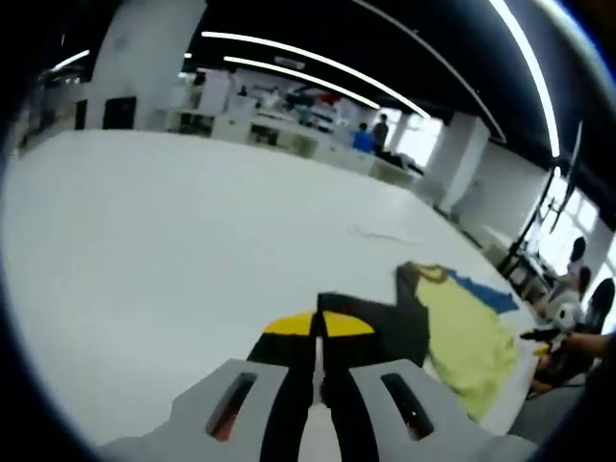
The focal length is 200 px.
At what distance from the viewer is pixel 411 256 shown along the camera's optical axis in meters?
0.467

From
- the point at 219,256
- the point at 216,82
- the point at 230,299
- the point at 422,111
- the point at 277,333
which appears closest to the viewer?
the point at 277,333

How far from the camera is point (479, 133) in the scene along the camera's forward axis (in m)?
3.000

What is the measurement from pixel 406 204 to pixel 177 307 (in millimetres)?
956

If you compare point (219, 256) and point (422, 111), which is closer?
point (219, 256)

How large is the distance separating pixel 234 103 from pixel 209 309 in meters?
2.132

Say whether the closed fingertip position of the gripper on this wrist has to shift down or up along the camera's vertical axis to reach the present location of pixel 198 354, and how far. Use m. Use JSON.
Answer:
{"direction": "down", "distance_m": 0.074}

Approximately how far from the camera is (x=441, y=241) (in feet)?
2.144

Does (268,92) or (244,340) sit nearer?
(244,340)

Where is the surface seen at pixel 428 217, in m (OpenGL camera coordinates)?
(0.542, 0.041, -0.881)

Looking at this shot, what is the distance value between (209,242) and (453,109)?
17.875 ft

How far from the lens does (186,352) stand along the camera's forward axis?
0.454 feet

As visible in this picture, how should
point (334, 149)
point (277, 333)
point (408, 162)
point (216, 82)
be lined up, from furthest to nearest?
point (408, 162) > point (334, 149) > point (216, 82) > point (277, 333)

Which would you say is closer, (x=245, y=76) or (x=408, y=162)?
(x=408, y=162)

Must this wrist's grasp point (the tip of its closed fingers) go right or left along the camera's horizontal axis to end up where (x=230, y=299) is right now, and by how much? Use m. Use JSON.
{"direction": "left", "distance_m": 0.098}

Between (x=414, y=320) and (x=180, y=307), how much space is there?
326 millimetres

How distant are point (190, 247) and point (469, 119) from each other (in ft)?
16.406

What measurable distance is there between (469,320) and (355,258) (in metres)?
0.291

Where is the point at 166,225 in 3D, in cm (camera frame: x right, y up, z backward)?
(-24.4, 0.0, -26.7)

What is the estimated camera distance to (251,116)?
74.06 inches

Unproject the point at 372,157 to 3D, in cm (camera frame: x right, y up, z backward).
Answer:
(71.2, 85.8, -240.8)

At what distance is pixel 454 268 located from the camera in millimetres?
502

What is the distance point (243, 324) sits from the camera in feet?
0.637

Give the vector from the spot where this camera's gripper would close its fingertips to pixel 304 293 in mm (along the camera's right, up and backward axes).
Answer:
(-13, -41, -142)

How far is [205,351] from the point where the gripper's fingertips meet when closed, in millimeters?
130

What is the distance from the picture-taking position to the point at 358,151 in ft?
7.606

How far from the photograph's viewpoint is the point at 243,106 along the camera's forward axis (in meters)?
1.746
